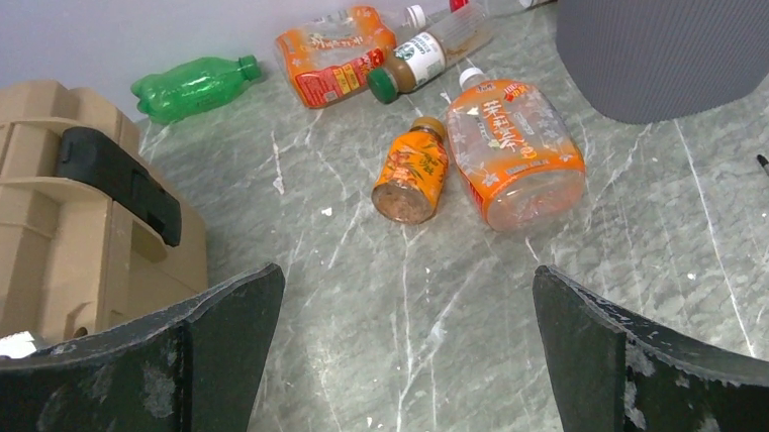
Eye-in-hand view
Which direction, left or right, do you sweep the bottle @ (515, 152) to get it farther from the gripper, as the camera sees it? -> right
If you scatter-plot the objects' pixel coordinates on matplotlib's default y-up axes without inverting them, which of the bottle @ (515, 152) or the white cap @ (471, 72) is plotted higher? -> the bottle
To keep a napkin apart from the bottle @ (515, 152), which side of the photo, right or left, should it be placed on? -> left
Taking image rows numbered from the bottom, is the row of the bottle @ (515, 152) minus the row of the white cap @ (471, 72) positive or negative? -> negative
